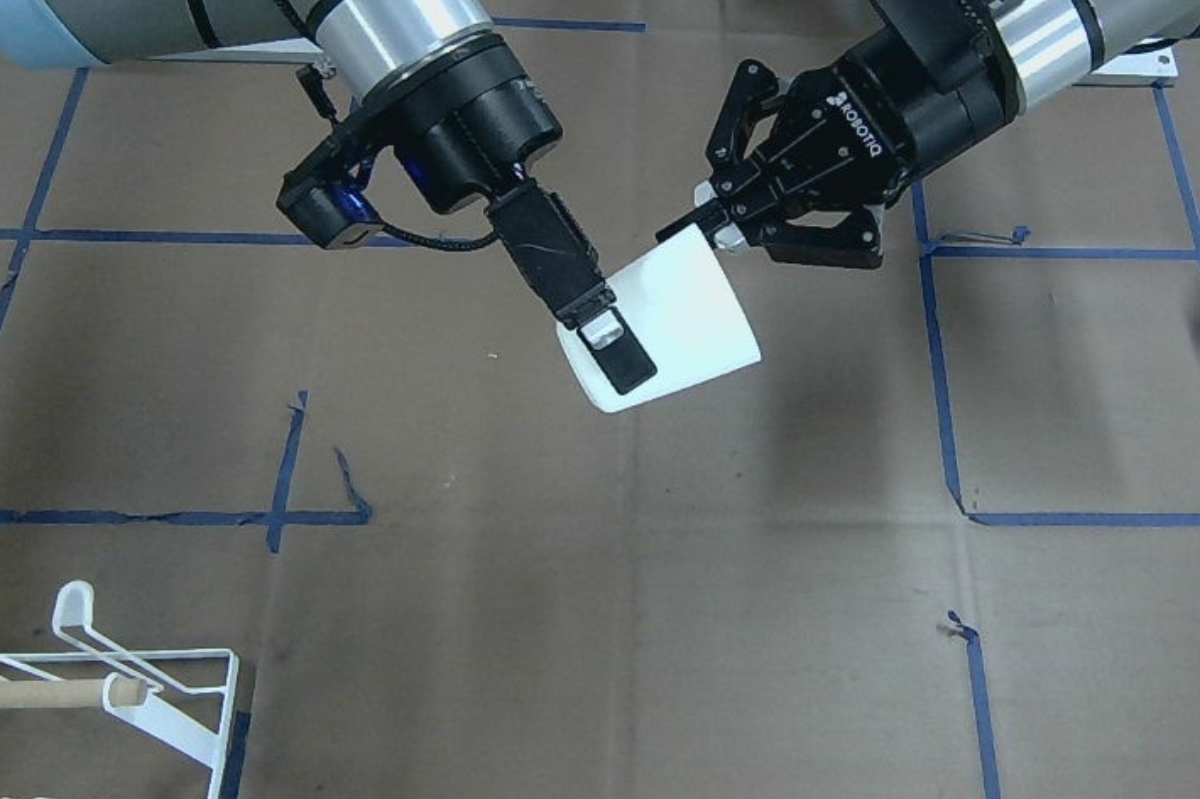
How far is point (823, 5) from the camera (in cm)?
110.4
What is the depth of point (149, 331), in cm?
90.7
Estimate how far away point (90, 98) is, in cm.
102.4
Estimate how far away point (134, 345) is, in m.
0.90
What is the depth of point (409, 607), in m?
0.81
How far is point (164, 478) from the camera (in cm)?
85.2
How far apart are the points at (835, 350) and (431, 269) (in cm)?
33.2
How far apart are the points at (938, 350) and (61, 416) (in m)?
0.67
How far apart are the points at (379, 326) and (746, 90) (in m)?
0.44
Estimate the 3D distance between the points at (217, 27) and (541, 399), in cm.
36.5
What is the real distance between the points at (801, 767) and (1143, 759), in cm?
22.9
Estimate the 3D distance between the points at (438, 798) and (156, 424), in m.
0.35
